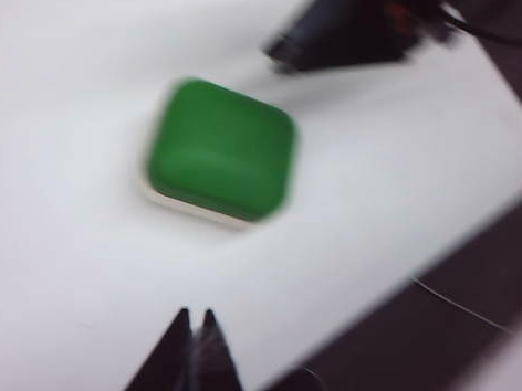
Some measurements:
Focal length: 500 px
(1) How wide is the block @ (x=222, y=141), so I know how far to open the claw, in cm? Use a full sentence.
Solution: The width of the block @ (x=222, y=141) is 9.5 centimetres.
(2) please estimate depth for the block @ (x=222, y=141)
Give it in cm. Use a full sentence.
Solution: Seen from the camera, the block @ (x=222, y=141) lies at a depth of 33.5 centimetres.
